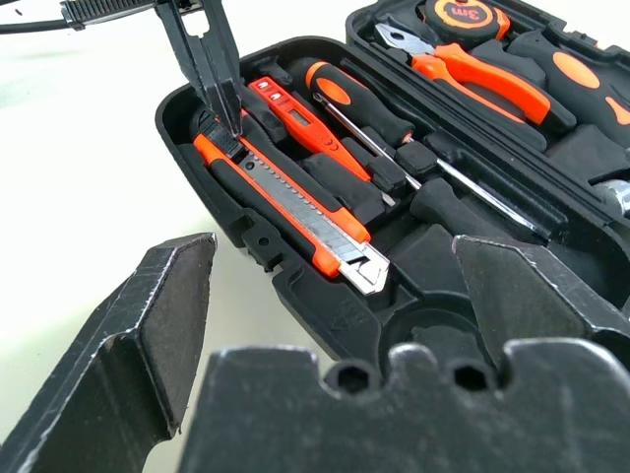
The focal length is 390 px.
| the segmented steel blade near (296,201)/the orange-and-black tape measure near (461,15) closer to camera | the segmented steel blade |
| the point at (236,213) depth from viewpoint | 19.0 cm |
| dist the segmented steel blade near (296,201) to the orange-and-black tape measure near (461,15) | 21.0 cm |
